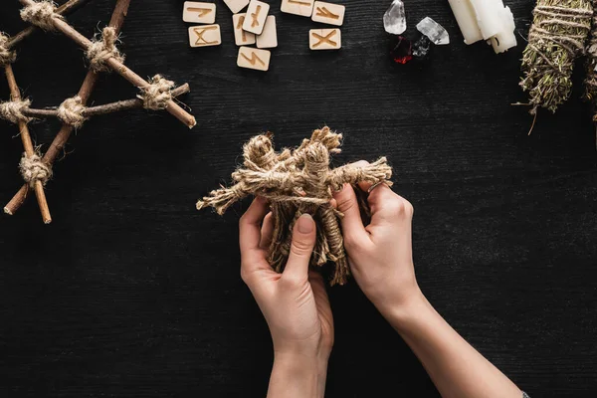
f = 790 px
The width of the rope knot at pixel (104, 50) is thirty-three millimetres.
The rope knot at pixel (104, 50) sits seven hundred twenty-eight millimetres from the camera.
